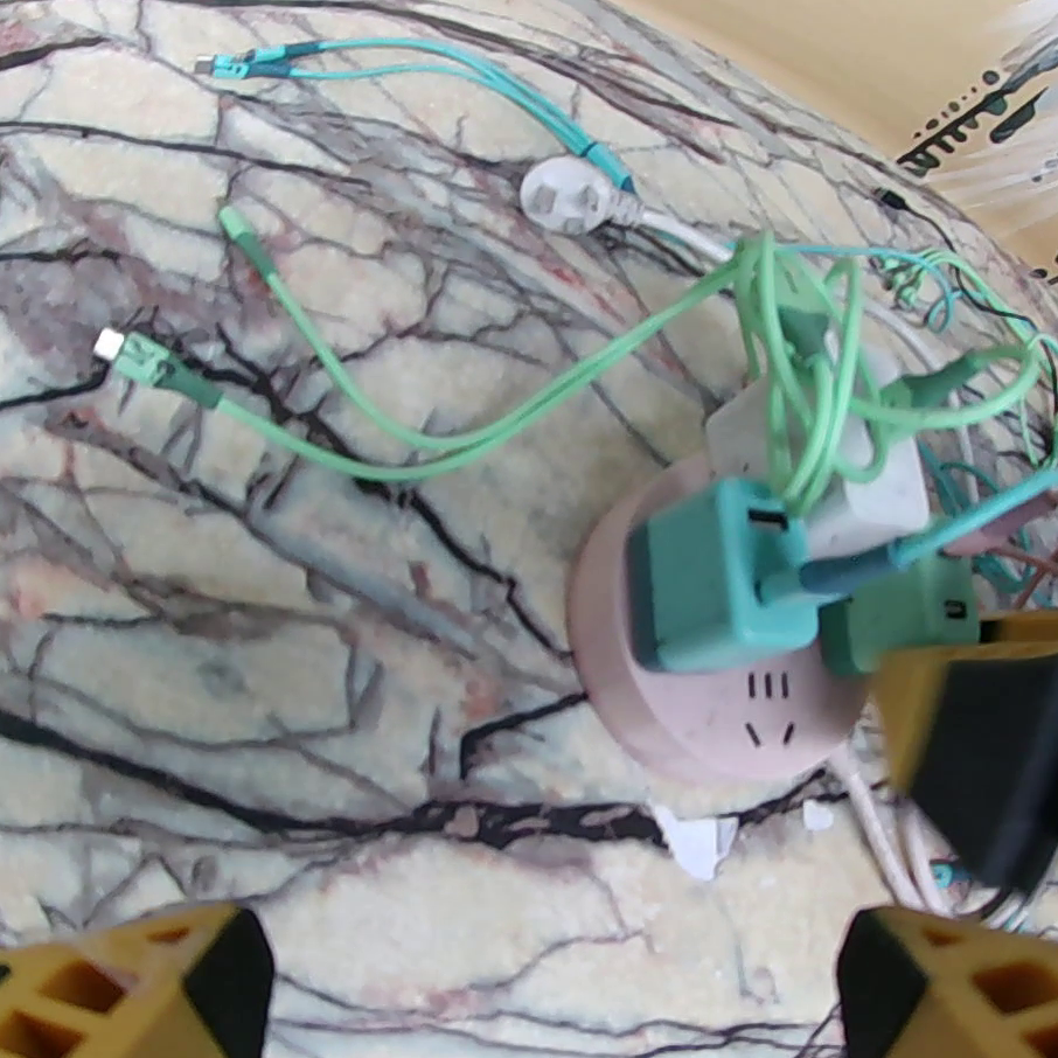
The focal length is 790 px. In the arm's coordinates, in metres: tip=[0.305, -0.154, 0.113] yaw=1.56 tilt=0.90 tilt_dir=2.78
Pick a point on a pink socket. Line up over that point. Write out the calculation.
Pink socket: pixel (773, 719)
Where the gripper would land: (351, 885)
Error right in the picture ≈ 0.112 m
Error up in the picture ≈ 0.045 m
Picture right, in the arm's axes = (cos(yaw), sin(yaw)) = (cos(1.56), sin(1.56)) = (0.011, 1.000)
Picture up, in the arm's axes = (-sin(yaw), cos(yaw)) = (-1.000, 0.011)
Move = error right × picture right + error up × picture up = 0.112 × (0.011, 1.000) + 0.045 × (-1.000, 0.011) = (-0.044, 0.112) m
Target = tip + move = (0.305, -0.154) + (-0.044, 0.112) = (0.261, -0.042) m
Distance to move = √((-0.044)² + 0.112²) = 0.120 m
Lined up to begin with (within 0.02 m)? 0.120 ≥ 0.02, so no
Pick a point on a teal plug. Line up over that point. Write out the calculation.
Teal plug: pixel (701, 557)
Where the gripper would land: (351, 885)
Error right in the picture ≈ 0.069 m
Error up in the picture ≈ 0.079 m
Picture right, in the arm's axes = (cos(yaw), sin(yaw)) = (cos(1.56), sin(1.56)) = (0.011, 1.000)
Picture up, in the arm's axes = (-sin(yaw), cos(yaw)) = (-1.000, 0.011)
Move = error right × picture right + error up × picture up = 0.069 × (0.011, 1.000) + 0.079 × (-1.000, 0.011) = (-0.078, 0.070) m
Target = tip + move = (0.305, -0.154) + (-0.078, 0.070) = (0.227, -0.084) m
Distance to move = √((-0.078)² + 0.070²) = 0.105 m
Lined up to begin with (within 0.02 m)? 0.105 ≥ 0.02, so no
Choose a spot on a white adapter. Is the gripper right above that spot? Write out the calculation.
White adapter: pixel (856, 516)
Where the gripper would land: (351, 885)
Error right in the picture ≈ 0.094 m
Error up in the picture ≈ 0.083 m
Picture right, in the arm's axes = (cos(yaw), sin(yaw)) = (cos(1.56), sin(1.56)) = (0.011, 1.000)
Picture up, in the arm's axes = (-sin(yaw), cos(yaw)) = (-1.000, 0.011)
Move = error right × picture right + error up × picture up = 0.094 × (0.011, 1.000) + 0.083 × (-1.000, 0.011) = (-0.082, 0.095) m
Target = tip + move = (0.305, -0.154) + (-0.082, 0.095) = (0.223, -0.059) m
Distance to move = √((-0.082)² + 0.095²) = 0.125 m
Lined up (within 0.02 m)? 0.125 ≥ 0.02, so no
